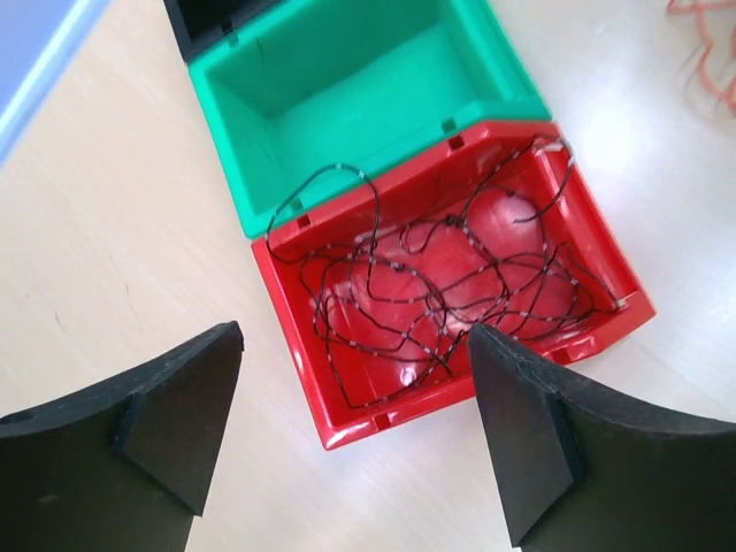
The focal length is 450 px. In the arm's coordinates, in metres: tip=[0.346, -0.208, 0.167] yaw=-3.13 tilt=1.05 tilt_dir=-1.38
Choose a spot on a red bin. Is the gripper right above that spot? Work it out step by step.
Red bin: at (282, 316)
Spot straight below the gripper: (434, 336)
Error right in the image ≈ -0.071 m
Error up in the image ≈ 0.011 m
Image right, in the arm's axes = (cos(yaw), sin(yaw)) = (cos(-3.13), sin(-3.13)) = (-1.000, -0.012)
Image up, in the arm's axes = (-sin(yaw), cos(yaw)) = (0.012, -1.000)
Move = error right × image right + error up × image up = -0.071 × (-1.000, -0.012) + 0.011 × (0.012, -1.000) = (0.071, -0.010) m
Target = tip + move = (0.346, -0.208) + (0.071, -0.010) = (0.417, -0.218) m
Length of the move = √(0.071² + (-0.010)²) = 0.072 m
Lined up (within 0.02 m)? 0.072 ≥ 0.02, so no
